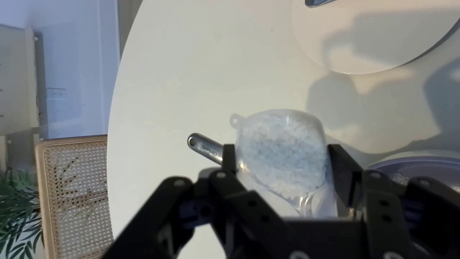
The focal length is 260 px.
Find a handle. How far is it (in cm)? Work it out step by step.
Pixel: (208, 148)
Edge pixels: (202, 155), (210, 139)
Size in pixels = sqrt((210 - 202)^2 + (155 - 139)^2) = 18 px
Physical size: about 2.3 cm
Distance from the camera = focal length * physical size / size in pixels = 260 * 2.3 / 18 = 33.2 cm
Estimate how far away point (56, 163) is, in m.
0.951
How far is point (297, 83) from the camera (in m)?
0.404
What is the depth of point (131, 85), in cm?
70.3
